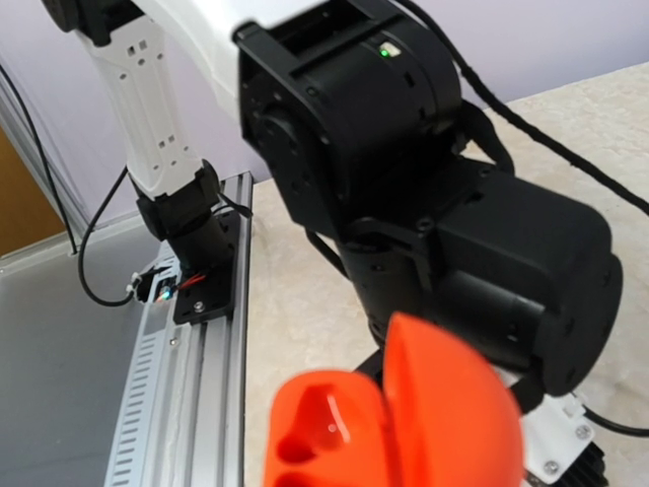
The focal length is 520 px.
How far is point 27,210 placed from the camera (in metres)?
1.441

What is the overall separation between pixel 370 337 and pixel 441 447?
39.8 centimetres

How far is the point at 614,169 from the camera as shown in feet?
1.713

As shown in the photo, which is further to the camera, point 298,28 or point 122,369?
point 122,369

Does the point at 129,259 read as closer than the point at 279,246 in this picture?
No

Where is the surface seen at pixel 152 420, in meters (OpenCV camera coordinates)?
(-0.154, 0.163, 0.452)

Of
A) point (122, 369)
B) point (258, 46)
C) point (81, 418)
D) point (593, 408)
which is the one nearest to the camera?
point (258, 46)

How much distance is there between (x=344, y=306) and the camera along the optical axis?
0.496m

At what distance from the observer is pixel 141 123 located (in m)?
0.425

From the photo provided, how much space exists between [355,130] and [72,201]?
0.737 meters

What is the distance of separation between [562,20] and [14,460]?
91.2 cm

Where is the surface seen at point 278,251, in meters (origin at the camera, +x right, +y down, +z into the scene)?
(-0.048, 0.009, 0.606)

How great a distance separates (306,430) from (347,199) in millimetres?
123

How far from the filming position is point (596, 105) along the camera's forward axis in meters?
0.637

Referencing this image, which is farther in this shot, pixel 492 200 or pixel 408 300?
pixel 408 300

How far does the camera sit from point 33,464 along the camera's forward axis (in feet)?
1.476

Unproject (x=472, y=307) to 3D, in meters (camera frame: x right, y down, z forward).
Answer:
(0.055, 0.023, 0.181)

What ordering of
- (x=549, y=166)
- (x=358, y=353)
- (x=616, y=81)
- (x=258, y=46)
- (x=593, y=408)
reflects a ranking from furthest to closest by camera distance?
1. (x=616, y=81)
2. (x=549, y=166)
3. (x=358, y=353)
4. (x=593, y=408)
5. (x=258, y=46)

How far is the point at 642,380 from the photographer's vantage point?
331 millimetres

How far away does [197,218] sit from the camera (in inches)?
22.18

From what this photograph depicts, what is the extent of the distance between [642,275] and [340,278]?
0.943ft

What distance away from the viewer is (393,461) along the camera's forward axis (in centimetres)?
7.0
